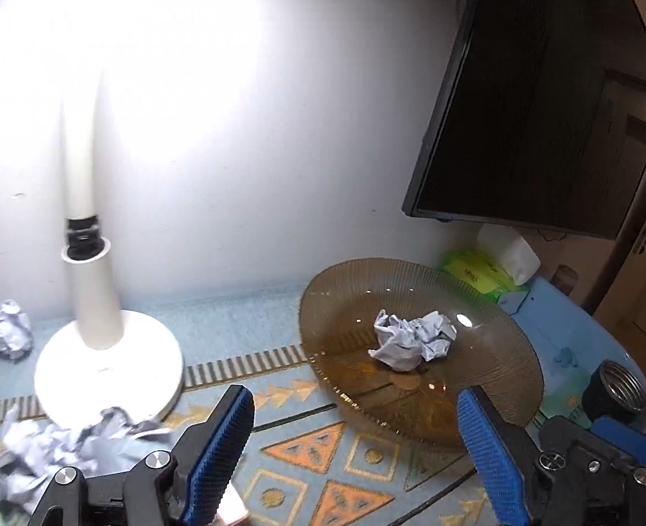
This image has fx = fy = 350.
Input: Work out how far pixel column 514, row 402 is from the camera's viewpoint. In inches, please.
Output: 11.4 in
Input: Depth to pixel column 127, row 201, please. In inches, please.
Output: 11.9 in
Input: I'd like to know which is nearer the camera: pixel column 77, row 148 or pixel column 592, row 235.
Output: pixel column 77, row 148
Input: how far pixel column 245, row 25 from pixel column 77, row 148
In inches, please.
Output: 7.1 in
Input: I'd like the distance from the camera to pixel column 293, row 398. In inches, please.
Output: 12.2 in
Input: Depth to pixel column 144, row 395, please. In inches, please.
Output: 10.0 in
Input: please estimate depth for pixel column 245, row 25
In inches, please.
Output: 10.3 in
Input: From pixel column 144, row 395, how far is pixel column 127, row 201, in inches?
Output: 7.2 in
